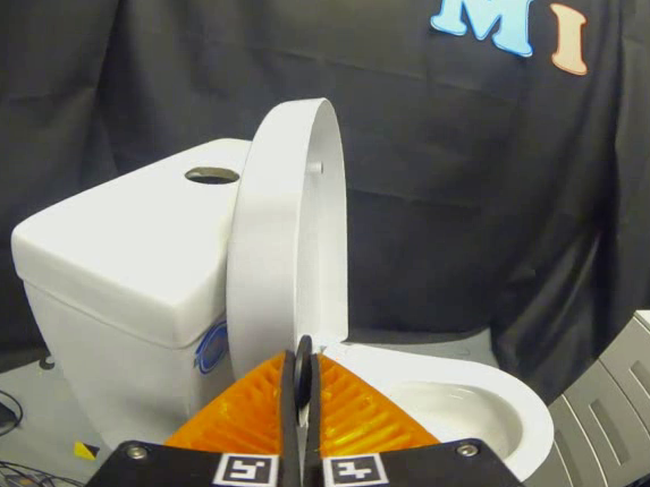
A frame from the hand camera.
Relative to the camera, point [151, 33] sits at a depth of 752 mm.
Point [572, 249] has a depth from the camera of 1106 mm.
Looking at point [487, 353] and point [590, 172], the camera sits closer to point [590, 172].
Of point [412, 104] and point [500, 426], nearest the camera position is point [500, 426].
